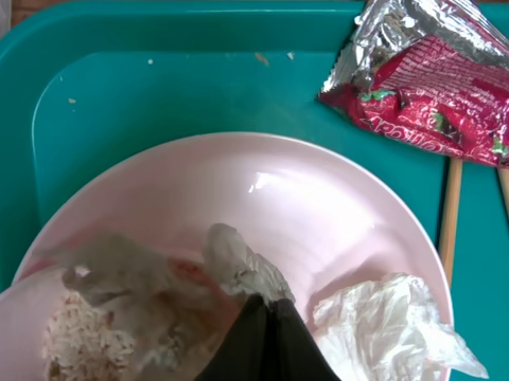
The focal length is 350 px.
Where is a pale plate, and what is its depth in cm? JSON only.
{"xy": [333, 201], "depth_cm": 15.0}
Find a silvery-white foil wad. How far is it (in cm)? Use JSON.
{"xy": [386, 326], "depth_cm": 13.8}
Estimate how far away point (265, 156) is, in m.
0.142
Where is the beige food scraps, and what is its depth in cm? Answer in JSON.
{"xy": [89, 329], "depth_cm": 13.7}
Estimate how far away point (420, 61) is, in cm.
12.1
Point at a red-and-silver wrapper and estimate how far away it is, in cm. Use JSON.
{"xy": [460, 95], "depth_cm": 12.9}
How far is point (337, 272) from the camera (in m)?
0.158
